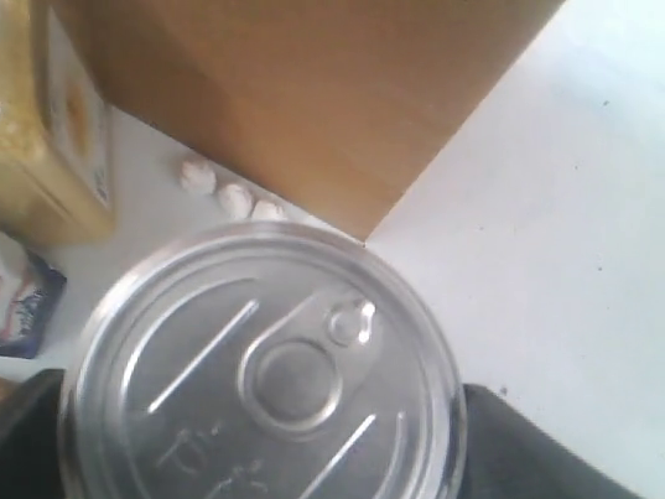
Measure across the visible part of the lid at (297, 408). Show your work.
Real size ≈ 7.4 cm
Edges: (62, 408), (462, 408)
Apparent size = 462 − 62 = 400 px
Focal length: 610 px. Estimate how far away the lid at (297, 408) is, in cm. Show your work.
Depth = focal length × real size / apparent size = 610 × 7.4 / 400 = 11.3 cm
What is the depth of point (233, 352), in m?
0.115
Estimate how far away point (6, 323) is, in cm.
25.3
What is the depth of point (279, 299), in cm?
11.7
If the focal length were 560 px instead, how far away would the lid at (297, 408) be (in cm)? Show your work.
Depth = focal length × real size / apparent size = 560 × 7.4 / 400 = 10.4 cm
